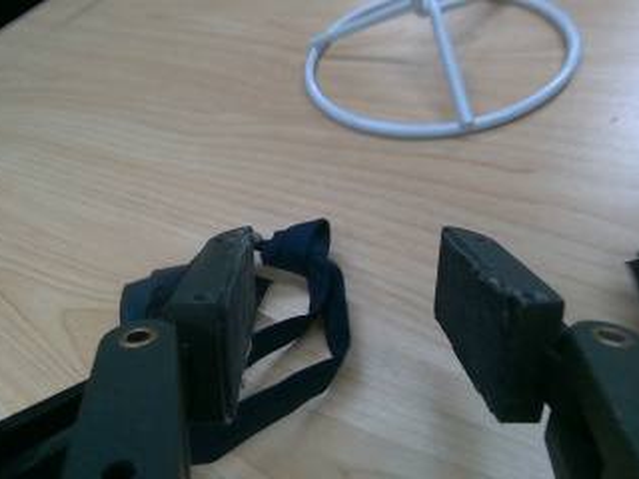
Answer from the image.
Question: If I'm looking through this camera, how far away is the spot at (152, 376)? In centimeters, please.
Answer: The camera is 6.1 cm from the spot at (152, 376).

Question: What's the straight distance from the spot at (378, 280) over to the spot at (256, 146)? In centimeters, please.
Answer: About 9.8 cm apart.

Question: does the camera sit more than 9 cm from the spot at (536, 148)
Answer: Yes

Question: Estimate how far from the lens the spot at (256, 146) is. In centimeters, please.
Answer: Roughly 21.2 cm.

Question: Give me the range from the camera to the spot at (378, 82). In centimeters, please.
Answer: Estimated at 22.3 cm.

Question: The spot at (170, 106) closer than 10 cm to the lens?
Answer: No

